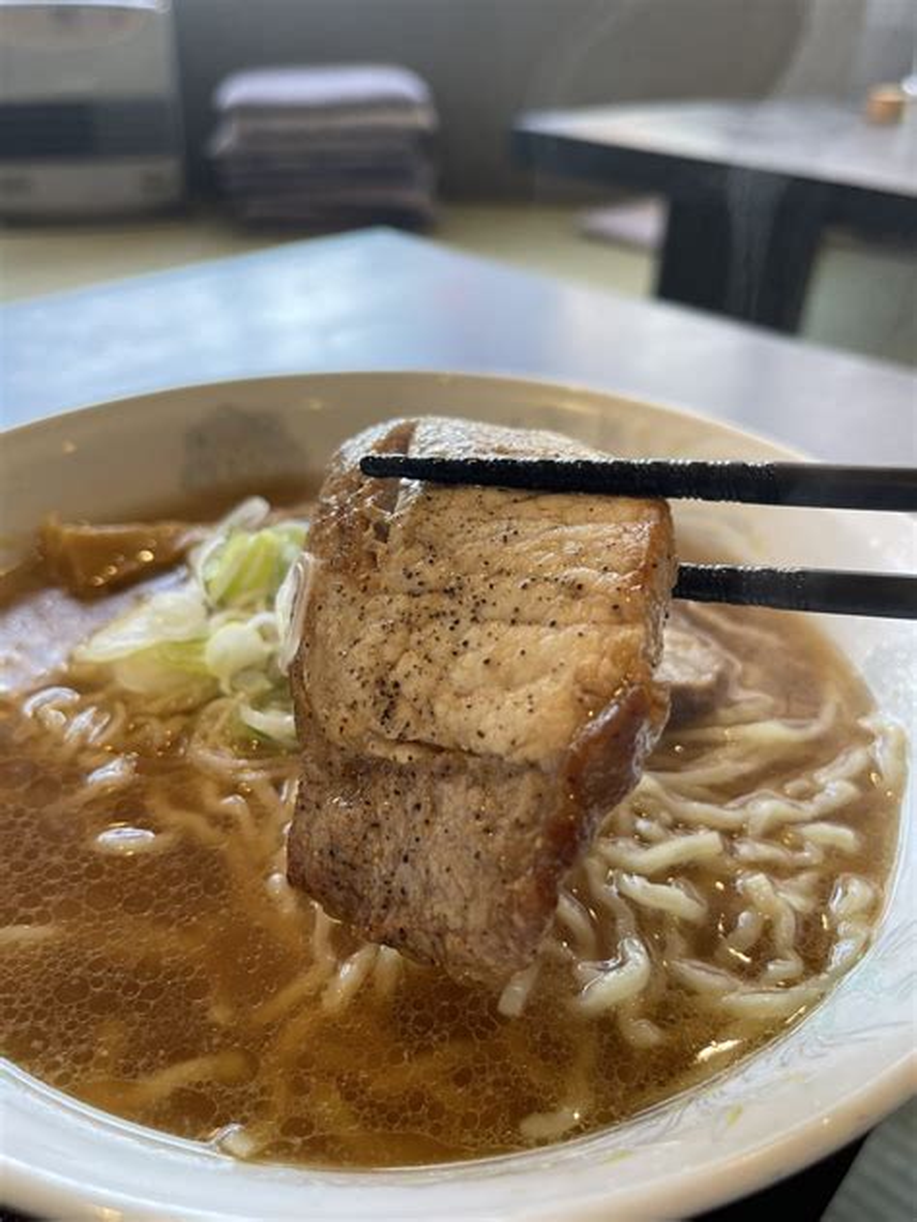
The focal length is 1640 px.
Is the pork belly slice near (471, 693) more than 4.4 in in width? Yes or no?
no
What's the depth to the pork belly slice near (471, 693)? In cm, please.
26
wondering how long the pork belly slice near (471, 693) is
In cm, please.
9
